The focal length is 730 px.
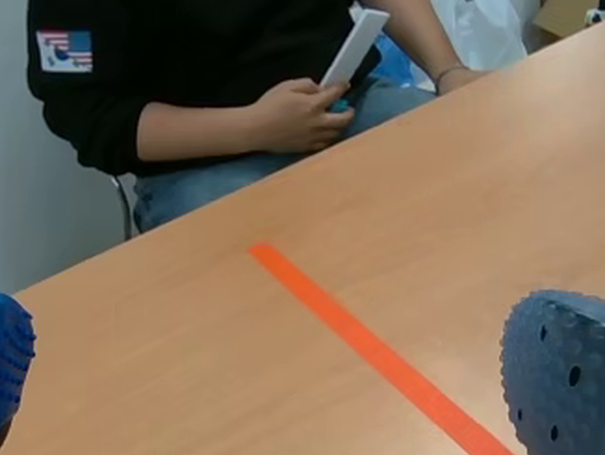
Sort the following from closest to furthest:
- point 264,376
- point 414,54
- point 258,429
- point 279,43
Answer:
point 258,429 → point 264,376 → point 279,43 → point 414,54

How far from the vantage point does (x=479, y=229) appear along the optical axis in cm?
59.1

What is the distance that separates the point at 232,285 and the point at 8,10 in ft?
2.084

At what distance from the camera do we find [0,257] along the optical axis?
3.406ft

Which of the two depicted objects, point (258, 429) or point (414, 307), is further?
point (414, 307)

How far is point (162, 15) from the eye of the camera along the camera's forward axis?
2.987 ft

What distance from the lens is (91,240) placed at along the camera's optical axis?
118.8cm

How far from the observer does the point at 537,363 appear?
0.116 metres

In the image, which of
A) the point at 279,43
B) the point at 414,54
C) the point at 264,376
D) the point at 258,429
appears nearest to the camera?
the point at 258,429

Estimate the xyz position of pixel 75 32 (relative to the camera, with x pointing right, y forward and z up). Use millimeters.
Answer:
(-278, 884, 238)

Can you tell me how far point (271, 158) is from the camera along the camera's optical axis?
3.232 feet

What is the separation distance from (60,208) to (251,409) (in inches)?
29.67

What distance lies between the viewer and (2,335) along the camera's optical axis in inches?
4.25

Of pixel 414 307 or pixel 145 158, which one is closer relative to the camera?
pixel 414 307

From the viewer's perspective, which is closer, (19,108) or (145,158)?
(145,158)

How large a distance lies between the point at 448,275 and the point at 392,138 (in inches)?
8.63

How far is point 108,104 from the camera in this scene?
3.032 ft

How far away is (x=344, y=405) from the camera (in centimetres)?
45.9

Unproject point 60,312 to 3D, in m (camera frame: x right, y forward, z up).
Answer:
(-0.200, 0.580, -0.070)

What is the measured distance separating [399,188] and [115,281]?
0.850 ft

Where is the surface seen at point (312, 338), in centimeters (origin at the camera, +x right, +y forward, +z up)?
(0.6, 51.3, -7.9)

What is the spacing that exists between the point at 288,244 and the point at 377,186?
0.106m
